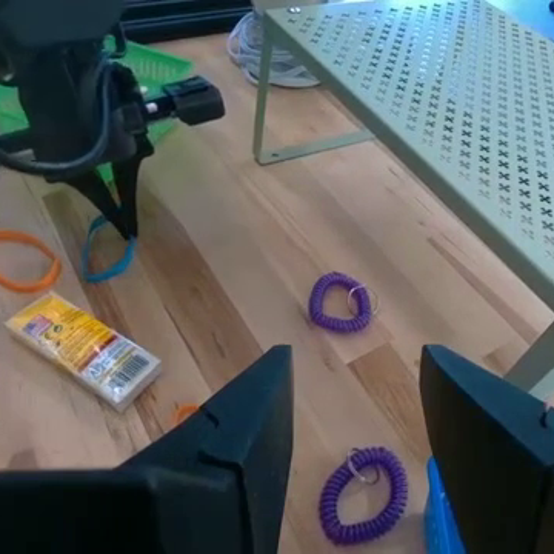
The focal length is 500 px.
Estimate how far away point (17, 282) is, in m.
0.344
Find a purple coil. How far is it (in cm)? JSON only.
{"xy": [334, 279], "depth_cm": 38.3}
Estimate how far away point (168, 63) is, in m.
0.463
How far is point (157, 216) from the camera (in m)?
0.407
